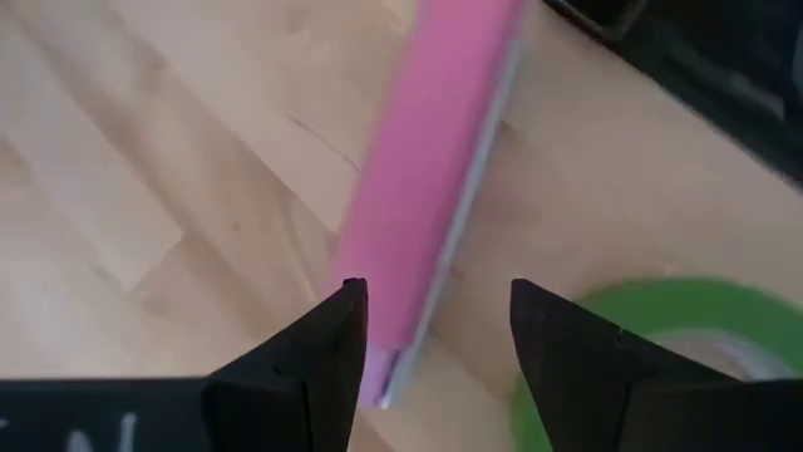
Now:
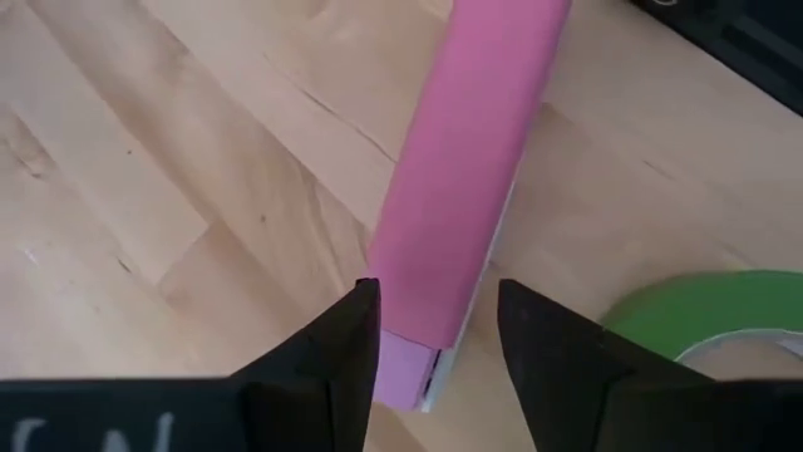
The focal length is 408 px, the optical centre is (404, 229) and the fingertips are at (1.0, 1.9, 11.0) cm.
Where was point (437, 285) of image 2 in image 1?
[395, 288]
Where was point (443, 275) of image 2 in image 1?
[401, 279]
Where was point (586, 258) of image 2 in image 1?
[538, 263]
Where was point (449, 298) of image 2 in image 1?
[405, 300]
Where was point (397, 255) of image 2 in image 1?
[358, 256]
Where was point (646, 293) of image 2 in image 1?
[595, 297]
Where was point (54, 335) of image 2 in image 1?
[29, 340]
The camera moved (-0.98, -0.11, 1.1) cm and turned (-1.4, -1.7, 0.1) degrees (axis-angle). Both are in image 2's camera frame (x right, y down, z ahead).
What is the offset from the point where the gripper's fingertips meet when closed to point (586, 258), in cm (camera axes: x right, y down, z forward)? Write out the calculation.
Same point in image 1: (538, 263)
Lens distortion: small
With the camera's turn undone = (538, 263) rotated by (1.4, 1.7, -0.1) degrees = (551, 253)
Parallax in x = 551 - 586 = -35 px
Pixels from centre = 551 - 404 = 147 px
Depth = (focal length * move right - pixels from centre * move ahead) / parallax = (408 * (-0.98) - 147 * 1.1) / (-35) = (-399.84 - 161.7) / (-35) = -561.54 / (-35) = 16.0 cm
Right of the camera = (x - centre x) * depth / focal length = (586 - 404) * 16.0 / 408 = 7.1 cm
Down from the camera = (y - centre y) * depth / focal length = (258 - 229) * 16.0 / 408 = 1.1 cm
From the fingertips = (right, down, depth) - fingertips = (7.1, 1.1, 16.0) - (1.0, 1.9, 11.0) = (6.1, -0.8, 5.0) cm
Between the fingers? no
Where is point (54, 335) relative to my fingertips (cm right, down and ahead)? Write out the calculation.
Same point in image 1: (29, 340)
Lens distortion: small
With the camera's turn undone = (29, 340) rotated by (1.4, 1.7, -0.1) degrees = (53, 327)
Parallax in y = 327 - 335 = -8 px, too small to triangulate
Depth by eye ~ 19.9 cm
Right of the camera ~ -17.3 cm
Down from the camera ~ 5.2 cm
From the fingertips = (right, down, depth) - fingertips = (-17.3, 5.2, 19.9) - (1.0, 1.9, 11.0) = (-18.3, 3.3, 8.9) cm
Between the fingers? no
